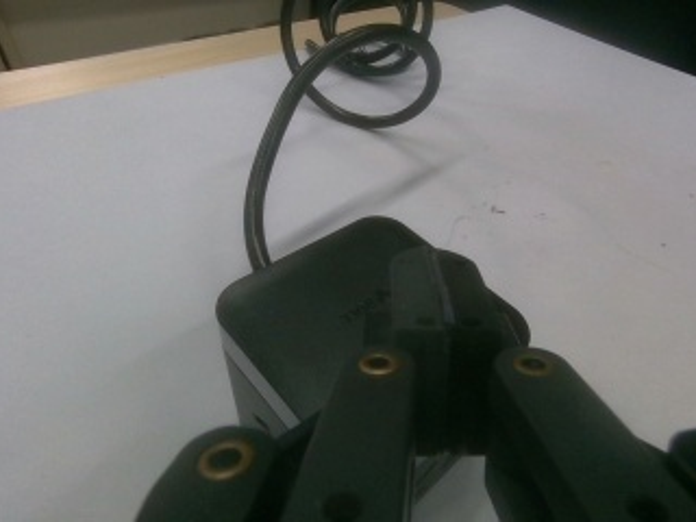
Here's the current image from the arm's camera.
<question>Can you tell how far the black cube-shaped power socket seen at column 296, row 312 is from the camera? (in inches) Leave out the unit.</question>
<answer>4.4</answer>
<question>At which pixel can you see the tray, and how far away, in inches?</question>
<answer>tray not visible</answer>
